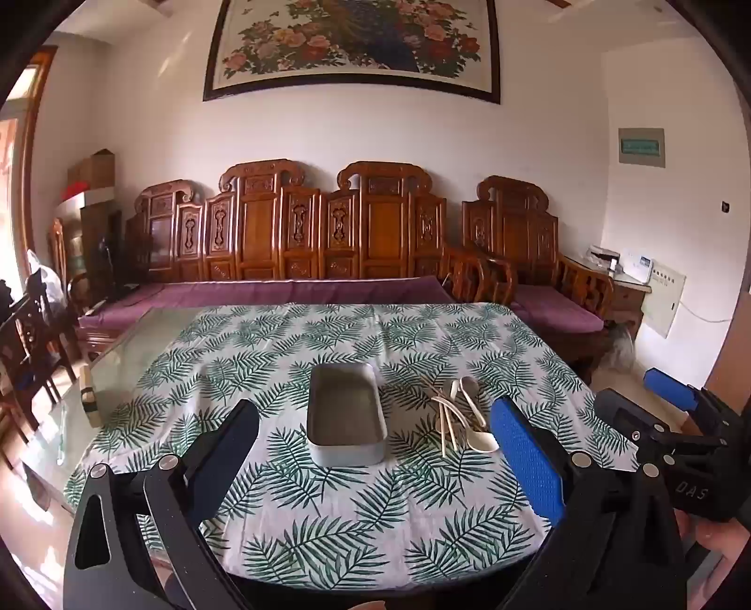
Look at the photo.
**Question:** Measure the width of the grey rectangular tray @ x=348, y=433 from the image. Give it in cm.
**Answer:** approx. 13.7 cm

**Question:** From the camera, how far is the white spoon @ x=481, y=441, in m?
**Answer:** approx. 0.449 m

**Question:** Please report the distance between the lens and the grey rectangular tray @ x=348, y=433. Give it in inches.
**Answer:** approx. 18.5 in

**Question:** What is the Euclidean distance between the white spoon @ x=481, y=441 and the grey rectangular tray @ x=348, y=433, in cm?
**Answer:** approx. 23.4 cm

